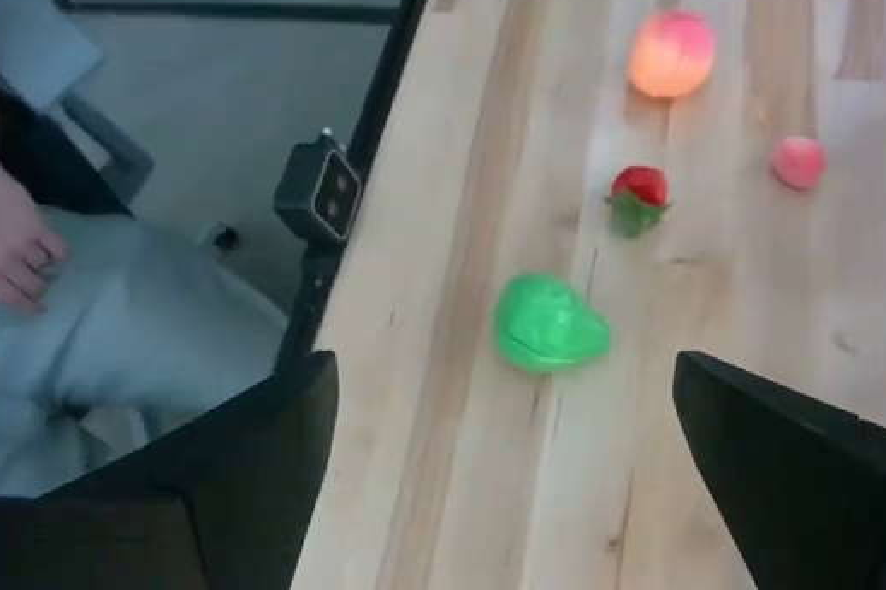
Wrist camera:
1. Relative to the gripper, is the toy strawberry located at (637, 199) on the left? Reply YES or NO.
NO
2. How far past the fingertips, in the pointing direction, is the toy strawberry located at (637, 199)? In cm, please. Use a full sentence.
In the pointing direction, the distance still to close between the jaws and the toy strawberry located at (637, 199) is 20.7cm.
